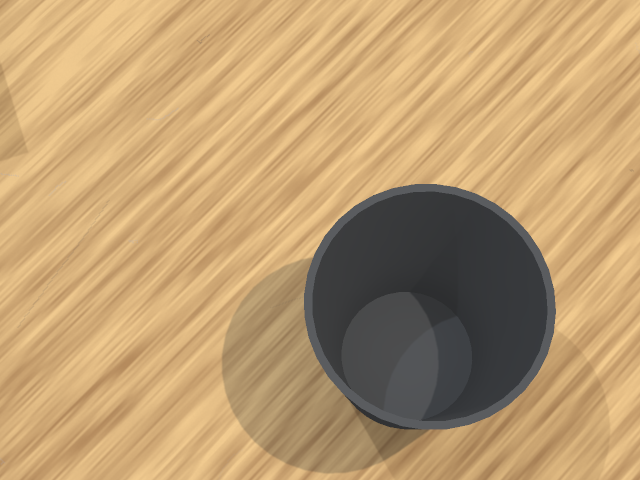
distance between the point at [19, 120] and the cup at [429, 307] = 0.209 m
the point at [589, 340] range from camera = 0.543 m
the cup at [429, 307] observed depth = 0.542 m
